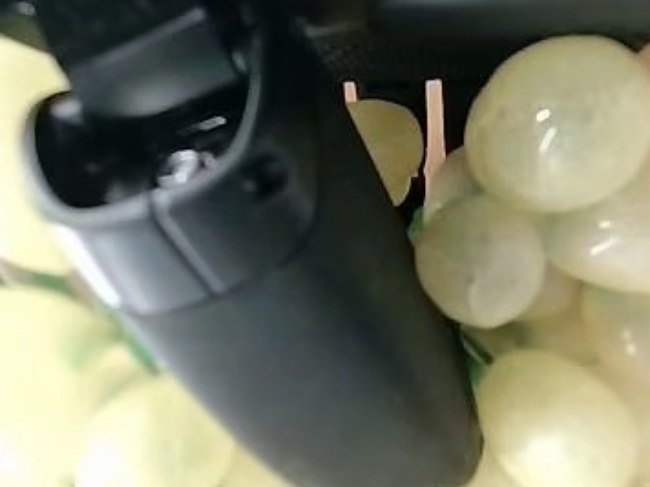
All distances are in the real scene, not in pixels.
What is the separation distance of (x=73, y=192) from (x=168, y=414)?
0.035 m

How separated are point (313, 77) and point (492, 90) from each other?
0.023 metres

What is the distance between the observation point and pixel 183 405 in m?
0.079

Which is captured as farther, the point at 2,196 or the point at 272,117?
the point at 2,196

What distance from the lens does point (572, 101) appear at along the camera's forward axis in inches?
2.37

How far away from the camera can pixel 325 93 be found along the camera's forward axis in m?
0.061

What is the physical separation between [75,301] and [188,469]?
0.097ft

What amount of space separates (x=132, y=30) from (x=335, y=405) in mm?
46

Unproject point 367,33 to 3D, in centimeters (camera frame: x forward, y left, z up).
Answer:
(6.2, -0.5, 2.4)

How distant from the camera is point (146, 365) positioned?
0.274 ft

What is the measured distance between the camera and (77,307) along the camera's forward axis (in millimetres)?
85

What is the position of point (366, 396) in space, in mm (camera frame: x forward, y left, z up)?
(68, -5, -19)

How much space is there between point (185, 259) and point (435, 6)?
3.6 centimetres

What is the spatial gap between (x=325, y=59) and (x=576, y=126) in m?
0.031

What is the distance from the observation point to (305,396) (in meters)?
0.066

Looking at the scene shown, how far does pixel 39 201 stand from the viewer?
0.186 feet

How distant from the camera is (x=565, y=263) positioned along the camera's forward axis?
0.072 m

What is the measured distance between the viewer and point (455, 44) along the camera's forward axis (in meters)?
0.063

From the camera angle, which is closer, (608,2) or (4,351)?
(608,2)

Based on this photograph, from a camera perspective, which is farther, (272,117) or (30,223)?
(30,223)

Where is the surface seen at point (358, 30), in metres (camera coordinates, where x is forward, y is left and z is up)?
(0.061, -0.004, 0.024)
